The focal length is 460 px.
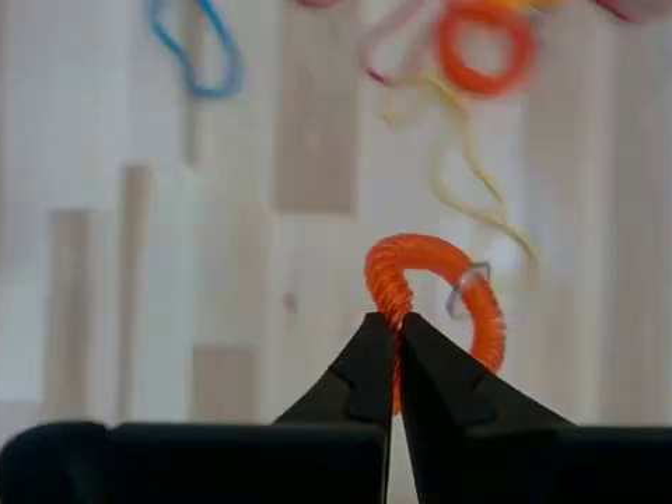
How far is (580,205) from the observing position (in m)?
0.233

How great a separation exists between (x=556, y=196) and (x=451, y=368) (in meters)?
0.194

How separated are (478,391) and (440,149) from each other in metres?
0.194

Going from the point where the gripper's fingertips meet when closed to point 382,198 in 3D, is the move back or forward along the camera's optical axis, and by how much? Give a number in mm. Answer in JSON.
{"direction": "forward", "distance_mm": 135}

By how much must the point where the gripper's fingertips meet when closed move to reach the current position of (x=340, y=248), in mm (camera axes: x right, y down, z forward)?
(-11, -21, 137)

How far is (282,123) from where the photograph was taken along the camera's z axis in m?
0.250

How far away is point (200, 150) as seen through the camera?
0.832 ft

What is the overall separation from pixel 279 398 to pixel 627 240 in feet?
0.664

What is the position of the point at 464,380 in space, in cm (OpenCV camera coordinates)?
(2.0, 2.0, 7.0)

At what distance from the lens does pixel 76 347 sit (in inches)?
10.18

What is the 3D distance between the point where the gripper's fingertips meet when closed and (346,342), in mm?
139

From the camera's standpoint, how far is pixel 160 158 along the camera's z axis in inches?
10.07

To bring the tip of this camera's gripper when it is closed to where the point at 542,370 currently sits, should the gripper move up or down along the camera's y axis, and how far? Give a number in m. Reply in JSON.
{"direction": "down", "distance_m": 0.043}

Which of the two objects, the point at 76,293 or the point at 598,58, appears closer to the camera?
the point at 598,58

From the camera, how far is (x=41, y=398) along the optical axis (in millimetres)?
260

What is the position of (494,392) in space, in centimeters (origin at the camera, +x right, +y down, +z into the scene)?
(2.3, 2.1, 6.6)

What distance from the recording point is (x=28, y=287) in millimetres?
262

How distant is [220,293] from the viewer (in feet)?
0.824

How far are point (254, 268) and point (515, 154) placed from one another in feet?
0.501

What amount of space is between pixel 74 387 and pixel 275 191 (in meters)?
0.158

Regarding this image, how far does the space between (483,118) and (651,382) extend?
0.163 metres

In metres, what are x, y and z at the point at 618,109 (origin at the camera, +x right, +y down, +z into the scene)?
(0.148, -0.075, 0.232)

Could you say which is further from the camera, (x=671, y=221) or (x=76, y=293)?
(x=76, y=293)

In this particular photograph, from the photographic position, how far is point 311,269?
247mm
